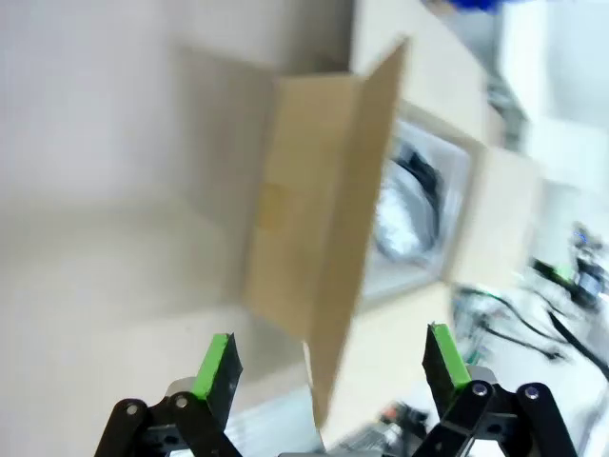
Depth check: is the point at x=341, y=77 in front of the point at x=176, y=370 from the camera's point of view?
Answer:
yep
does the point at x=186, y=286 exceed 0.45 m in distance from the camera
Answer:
nope
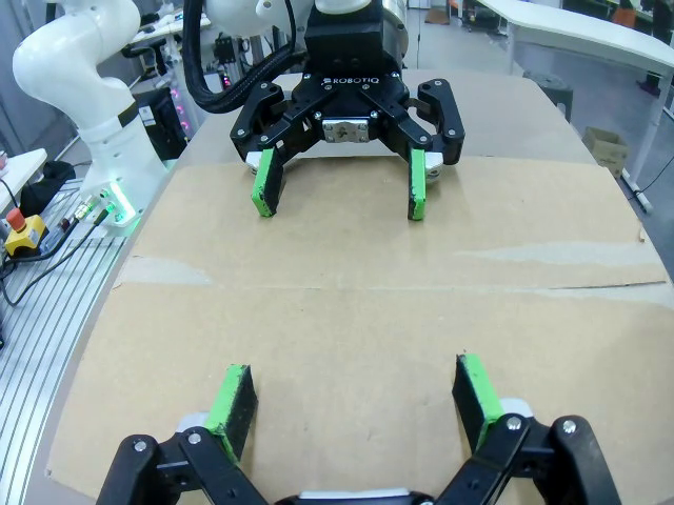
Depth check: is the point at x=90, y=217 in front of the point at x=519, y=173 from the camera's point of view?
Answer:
nope
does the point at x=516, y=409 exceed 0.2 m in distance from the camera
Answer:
nope
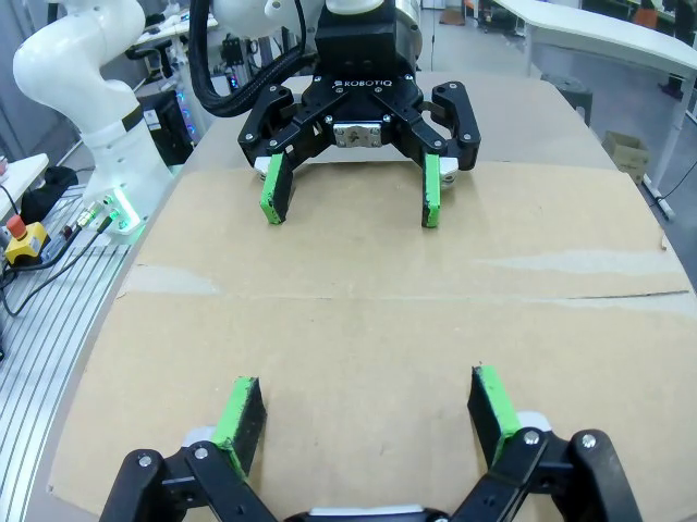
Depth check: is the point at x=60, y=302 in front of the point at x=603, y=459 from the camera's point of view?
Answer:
nope
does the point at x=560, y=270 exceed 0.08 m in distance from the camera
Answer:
yep
